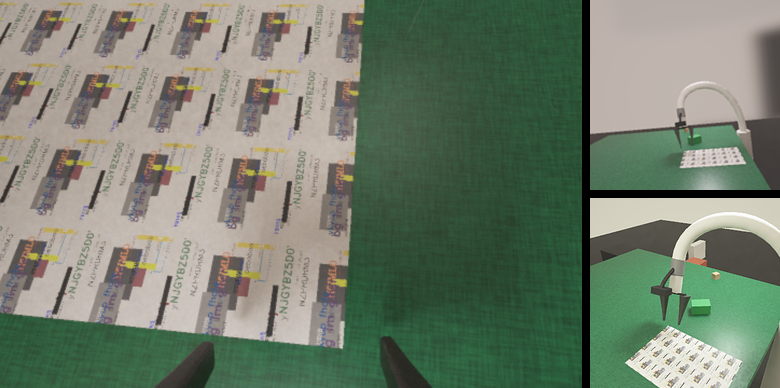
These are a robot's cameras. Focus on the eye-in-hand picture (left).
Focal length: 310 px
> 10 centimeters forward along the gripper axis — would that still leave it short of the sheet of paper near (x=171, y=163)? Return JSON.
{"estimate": false}
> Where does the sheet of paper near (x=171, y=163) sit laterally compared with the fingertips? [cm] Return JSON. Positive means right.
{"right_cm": -7.3}
